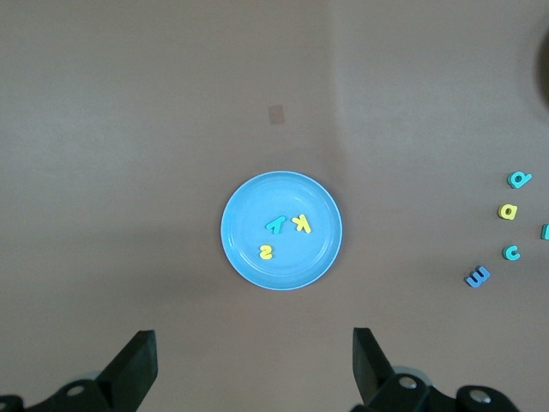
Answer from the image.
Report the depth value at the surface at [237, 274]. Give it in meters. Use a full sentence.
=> The surface at [237, 274] has a depth from the camera of 0.577 meters.
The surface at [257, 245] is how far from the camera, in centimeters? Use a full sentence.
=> The distance from the camera to the surface at [257, 245] is 56.3 centimeters.
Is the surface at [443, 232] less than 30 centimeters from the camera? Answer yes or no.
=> No.
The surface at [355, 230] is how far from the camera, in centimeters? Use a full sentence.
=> The camera sees the surface at [355, 230] at a depth of 56.5 centimeters.
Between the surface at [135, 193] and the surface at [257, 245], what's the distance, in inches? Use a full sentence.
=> The Euclidean distance from the surface at [135, 193] to the surface at [257, 245] measures 8.9 inches.
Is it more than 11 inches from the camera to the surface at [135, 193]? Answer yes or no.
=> Yes.
